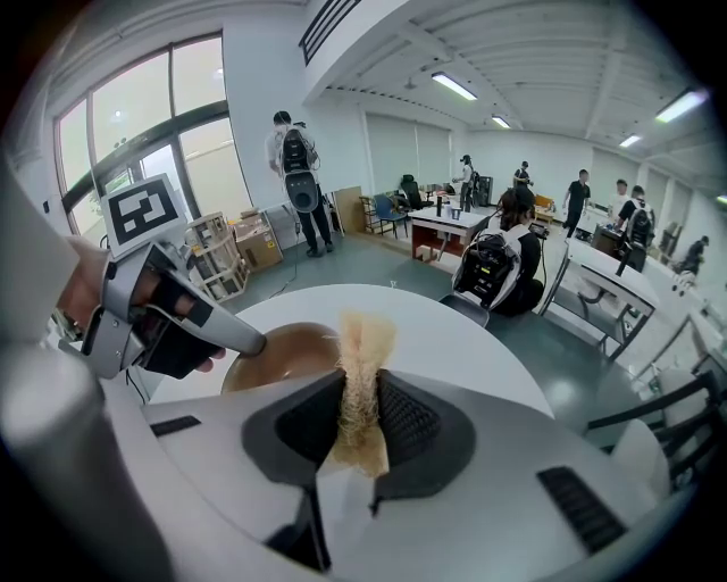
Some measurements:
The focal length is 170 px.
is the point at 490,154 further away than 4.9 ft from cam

yes

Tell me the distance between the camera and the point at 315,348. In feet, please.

0.6

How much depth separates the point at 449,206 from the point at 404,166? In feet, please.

7.9

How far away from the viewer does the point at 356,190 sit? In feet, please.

10.1

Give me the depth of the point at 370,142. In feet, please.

9.5

